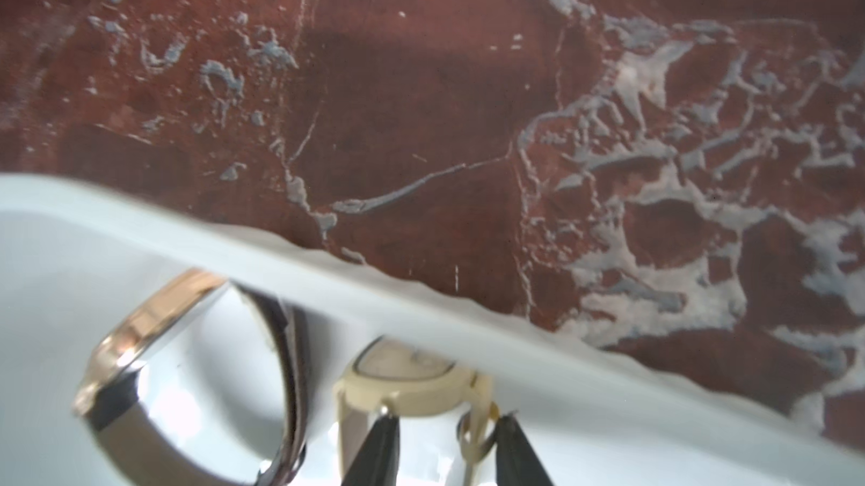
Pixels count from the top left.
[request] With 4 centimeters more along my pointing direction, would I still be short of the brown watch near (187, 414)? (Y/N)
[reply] N
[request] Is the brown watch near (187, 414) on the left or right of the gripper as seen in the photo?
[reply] left
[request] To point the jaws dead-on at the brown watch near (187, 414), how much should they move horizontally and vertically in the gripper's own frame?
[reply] 8.8 centimeters left, 2.1 centimeters down
